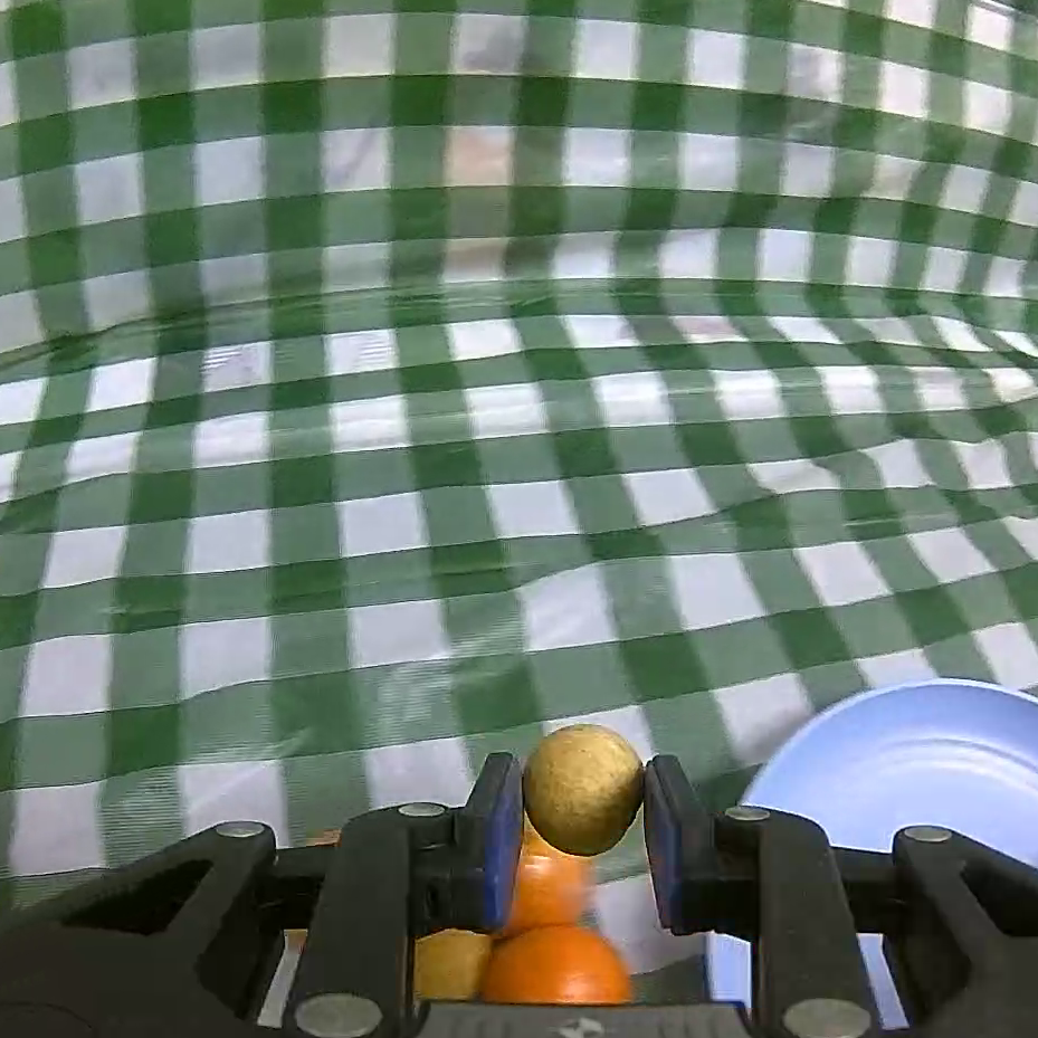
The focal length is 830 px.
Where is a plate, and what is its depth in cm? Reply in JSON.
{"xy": [979, 758], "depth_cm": 30.9}
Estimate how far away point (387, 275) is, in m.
0.400
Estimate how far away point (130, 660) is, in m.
0.289
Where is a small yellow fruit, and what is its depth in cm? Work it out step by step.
Position in the image: (582, 778)
Edge pixels: (582, 724), (582, 855)
Apparent size = 855 - 724 = 131 px
Physical size ≈ 2.3 cm
Depth = focal length · physical size / apparent size = 830 · 2.3 / 131 = 14.6 cm
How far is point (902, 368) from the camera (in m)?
0.499
